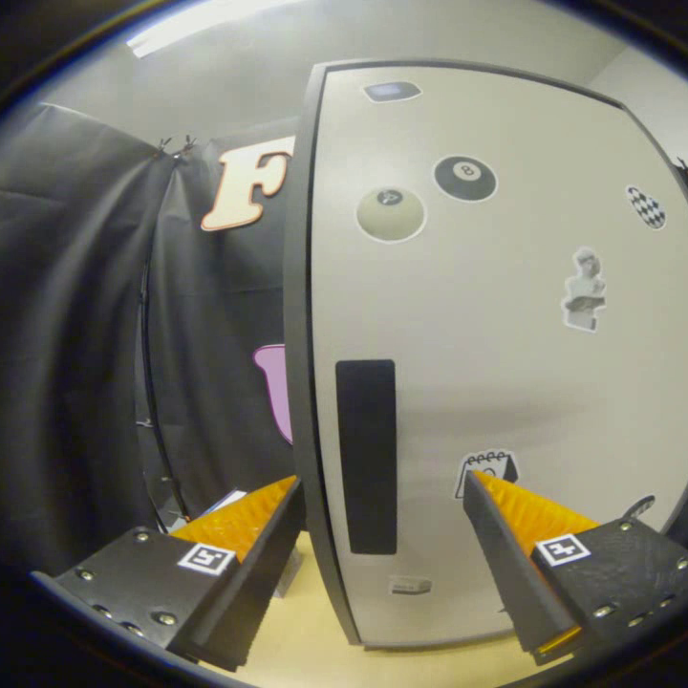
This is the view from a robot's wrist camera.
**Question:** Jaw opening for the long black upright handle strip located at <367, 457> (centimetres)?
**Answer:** roughly 3.5 cm

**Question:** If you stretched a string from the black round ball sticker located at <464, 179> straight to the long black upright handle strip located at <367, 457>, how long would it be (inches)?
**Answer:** Best guess: 8.6 in.

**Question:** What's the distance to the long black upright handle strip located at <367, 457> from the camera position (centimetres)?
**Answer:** Its depth is about 18.6 cm.

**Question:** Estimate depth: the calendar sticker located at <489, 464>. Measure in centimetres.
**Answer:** I'd say 18.4 cm.

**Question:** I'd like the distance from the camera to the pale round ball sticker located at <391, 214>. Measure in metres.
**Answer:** I'd say 0.177 m.

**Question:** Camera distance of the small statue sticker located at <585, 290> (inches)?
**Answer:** 6.9 in, roughly.

